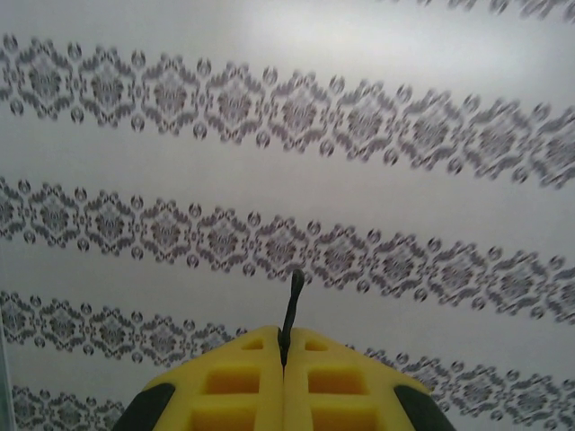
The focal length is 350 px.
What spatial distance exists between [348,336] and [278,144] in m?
0.219

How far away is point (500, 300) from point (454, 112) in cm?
19.7

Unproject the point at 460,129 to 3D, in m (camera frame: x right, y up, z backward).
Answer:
(0.161, 0.080, -0.315)

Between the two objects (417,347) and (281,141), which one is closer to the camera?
(281,141)

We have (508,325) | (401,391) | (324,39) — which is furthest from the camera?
(508,325)

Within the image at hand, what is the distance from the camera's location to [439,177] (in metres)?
0.328

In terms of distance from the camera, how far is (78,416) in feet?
1.469

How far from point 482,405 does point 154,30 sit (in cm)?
51.6

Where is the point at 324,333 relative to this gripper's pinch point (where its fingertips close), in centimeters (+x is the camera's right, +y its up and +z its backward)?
(4.6, -9.2, -29.2)

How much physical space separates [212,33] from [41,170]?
0.722 ft

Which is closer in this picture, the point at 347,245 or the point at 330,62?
the point at 330,62

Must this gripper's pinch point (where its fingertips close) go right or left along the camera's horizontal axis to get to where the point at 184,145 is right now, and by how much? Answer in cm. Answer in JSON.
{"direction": "left", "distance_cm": 9.4}

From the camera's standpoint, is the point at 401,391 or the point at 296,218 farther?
the point at 296,218

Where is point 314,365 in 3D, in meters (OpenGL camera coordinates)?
(0.007, -0.031, -0.074)

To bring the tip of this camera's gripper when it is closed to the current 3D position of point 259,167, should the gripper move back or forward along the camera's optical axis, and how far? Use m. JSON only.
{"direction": "forward", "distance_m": 0.245}

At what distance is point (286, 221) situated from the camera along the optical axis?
353 millimetres

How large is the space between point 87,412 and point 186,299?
0.221 meters

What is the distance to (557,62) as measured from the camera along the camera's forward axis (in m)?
0.296

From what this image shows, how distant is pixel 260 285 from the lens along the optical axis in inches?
14.78

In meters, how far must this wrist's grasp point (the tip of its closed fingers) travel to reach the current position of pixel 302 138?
0.259

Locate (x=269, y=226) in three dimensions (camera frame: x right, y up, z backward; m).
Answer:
(-0.012, -0.008, -0.355)

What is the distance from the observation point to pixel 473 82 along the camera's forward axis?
30.4cm

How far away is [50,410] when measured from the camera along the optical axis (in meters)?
0.448

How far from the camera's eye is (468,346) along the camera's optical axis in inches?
14.80

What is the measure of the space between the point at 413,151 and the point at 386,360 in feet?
0.751

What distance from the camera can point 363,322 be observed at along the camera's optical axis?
1.242 feet

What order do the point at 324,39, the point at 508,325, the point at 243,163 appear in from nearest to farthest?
the point at 324,39 < the point at 243,163 < the point at 508,325
